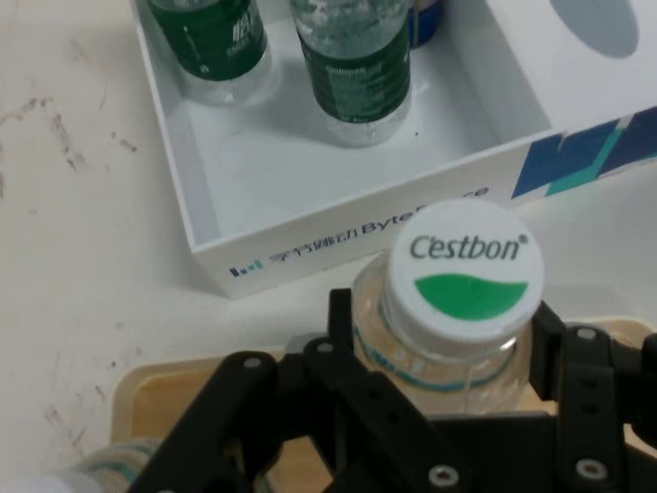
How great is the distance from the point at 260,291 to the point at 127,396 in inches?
3.73

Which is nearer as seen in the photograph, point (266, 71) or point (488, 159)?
point (488, 159)

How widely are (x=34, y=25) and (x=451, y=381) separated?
0.457m

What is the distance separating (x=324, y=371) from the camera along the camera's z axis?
0.435 ft

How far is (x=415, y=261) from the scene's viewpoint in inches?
5.73

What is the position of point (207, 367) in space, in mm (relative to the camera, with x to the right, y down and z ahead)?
(-68, 69, 351)

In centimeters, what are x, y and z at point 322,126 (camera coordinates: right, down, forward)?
(-0.4, -7.9, 41.2)

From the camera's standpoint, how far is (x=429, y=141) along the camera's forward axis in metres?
0.400

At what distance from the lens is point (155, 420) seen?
0.351 m

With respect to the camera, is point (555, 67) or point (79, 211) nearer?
point (555, 67)

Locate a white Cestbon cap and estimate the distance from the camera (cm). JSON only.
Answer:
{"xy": [467, 272], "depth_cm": 14.3}

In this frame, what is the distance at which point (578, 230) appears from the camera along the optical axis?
0.374 metres

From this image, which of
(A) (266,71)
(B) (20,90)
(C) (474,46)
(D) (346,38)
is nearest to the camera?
(D) (346,38)

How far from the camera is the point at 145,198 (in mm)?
409

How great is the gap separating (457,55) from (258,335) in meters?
0.227

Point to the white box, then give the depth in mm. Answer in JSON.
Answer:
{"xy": [308, 185], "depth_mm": 397}

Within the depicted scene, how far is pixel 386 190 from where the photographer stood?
307 mm

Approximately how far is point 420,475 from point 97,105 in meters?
0.414

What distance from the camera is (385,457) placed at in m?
0.098
